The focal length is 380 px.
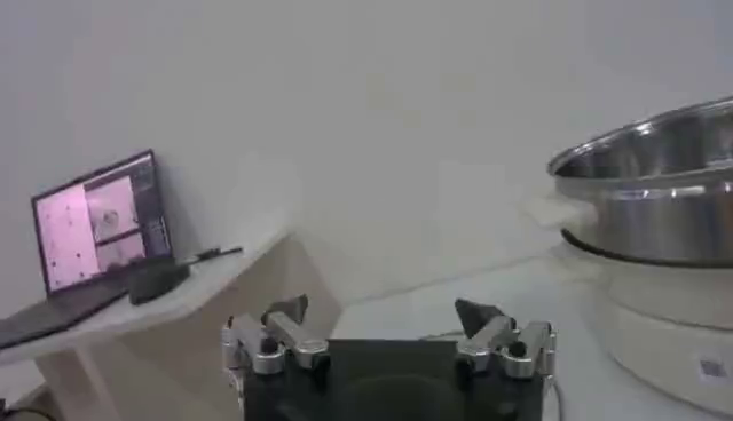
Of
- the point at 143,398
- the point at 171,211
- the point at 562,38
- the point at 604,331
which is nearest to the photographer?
the point at 604,331

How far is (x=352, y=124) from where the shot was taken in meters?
0.720

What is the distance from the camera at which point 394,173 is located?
0.727 m

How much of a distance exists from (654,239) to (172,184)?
84.9 centimetres

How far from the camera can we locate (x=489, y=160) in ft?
2.250

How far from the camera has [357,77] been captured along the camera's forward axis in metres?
0.696

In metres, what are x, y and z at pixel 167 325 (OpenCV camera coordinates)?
(-0.486, 0.284, 0.931)

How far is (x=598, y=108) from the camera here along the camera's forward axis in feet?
2.062

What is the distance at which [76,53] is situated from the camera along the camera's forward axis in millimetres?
803

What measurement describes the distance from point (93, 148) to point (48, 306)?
0.349 meters

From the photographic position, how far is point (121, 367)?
0.994 m

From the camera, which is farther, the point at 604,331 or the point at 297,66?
the point at 297,66

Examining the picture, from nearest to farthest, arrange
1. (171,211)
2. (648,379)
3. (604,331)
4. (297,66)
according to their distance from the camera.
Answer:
(648,379) → (604,331) → (297,66) → (171,211)

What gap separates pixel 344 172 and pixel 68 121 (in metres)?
0.650

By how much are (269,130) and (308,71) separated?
0.141 m

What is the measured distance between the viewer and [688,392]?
1.072 ft

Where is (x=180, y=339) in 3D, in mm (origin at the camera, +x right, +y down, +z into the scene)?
(-456, 319, 934)

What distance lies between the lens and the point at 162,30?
752 mm

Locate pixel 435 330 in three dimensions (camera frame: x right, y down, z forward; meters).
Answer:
(0.116, 0.192, 0.608)

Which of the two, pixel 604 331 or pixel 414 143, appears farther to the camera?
pixel 414 143

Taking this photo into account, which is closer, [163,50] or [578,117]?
[578,117]

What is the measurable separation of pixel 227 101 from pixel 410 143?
37.9 centimetres

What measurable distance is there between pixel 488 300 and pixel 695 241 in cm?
38.4
